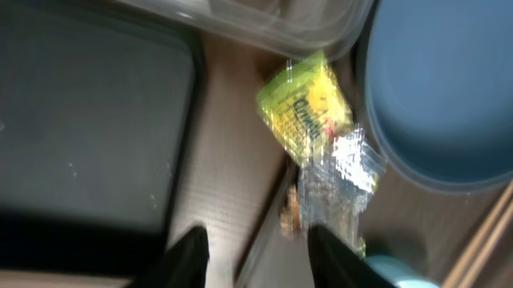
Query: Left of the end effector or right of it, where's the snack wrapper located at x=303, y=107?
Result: right
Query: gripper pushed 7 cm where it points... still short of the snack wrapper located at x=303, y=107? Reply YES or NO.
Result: YES
